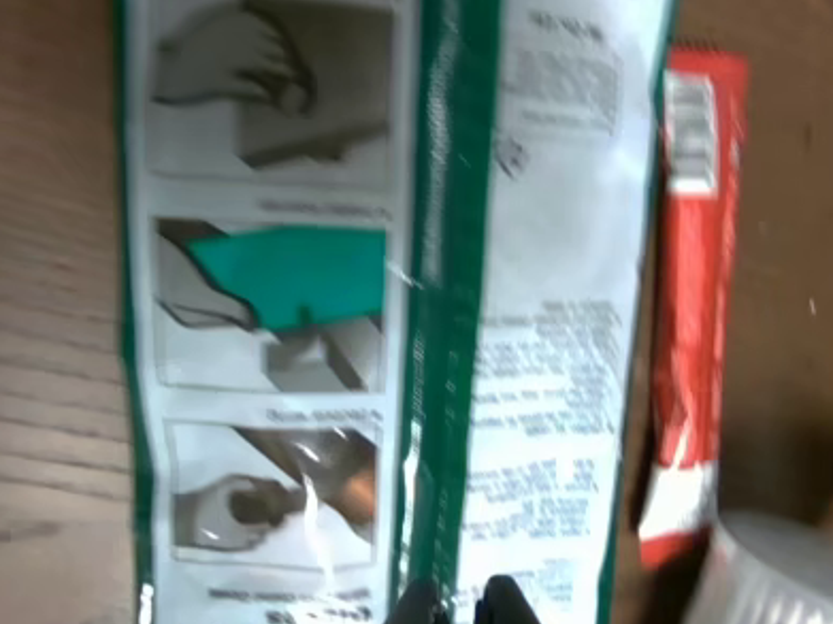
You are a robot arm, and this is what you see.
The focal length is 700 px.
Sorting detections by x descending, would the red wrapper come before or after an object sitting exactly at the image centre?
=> Before.
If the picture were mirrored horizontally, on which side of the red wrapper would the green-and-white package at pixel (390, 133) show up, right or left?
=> Right.
